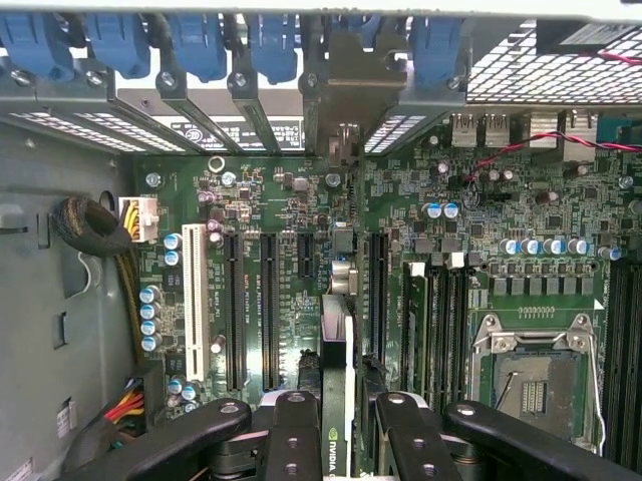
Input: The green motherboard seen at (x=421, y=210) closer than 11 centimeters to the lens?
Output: nope
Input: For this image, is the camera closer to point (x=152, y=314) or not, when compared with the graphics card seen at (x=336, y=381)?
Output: nope
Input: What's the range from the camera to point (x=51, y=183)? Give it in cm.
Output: 16.0 centimeters
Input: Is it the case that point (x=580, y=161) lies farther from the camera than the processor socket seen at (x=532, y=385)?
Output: nope
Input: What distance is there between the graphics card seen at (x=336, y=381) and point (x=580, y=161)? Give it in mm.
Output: 173 millimeters
